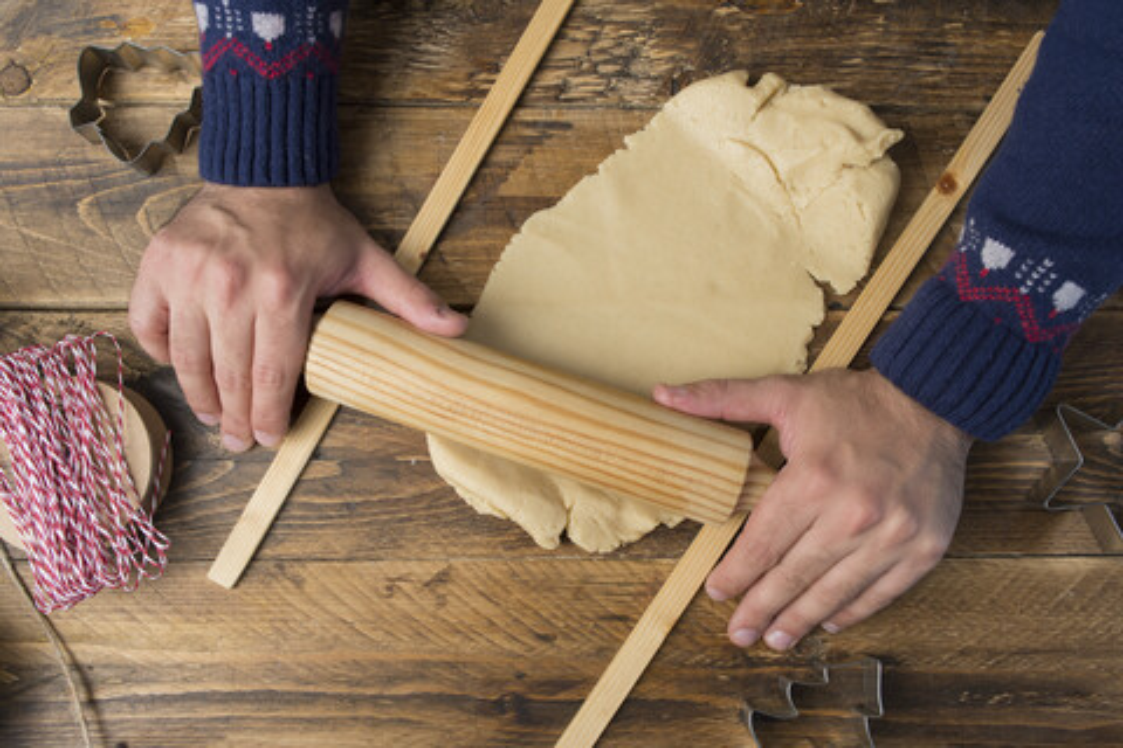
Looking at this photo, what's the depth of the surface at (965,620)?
610 millimetres

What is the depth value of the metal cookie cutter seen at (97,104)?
620 millimetres

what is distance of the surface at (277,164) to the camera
573 millimetres

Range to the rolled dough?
601 millimetres

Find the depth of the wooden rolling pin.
541 millimetres

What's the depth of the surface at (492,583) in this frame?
606 millimetres

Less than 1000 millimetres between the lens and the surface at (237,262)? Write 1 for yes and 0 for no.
1

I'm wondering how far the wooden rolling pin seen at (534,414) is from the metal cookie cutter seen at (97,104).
290 millimetres

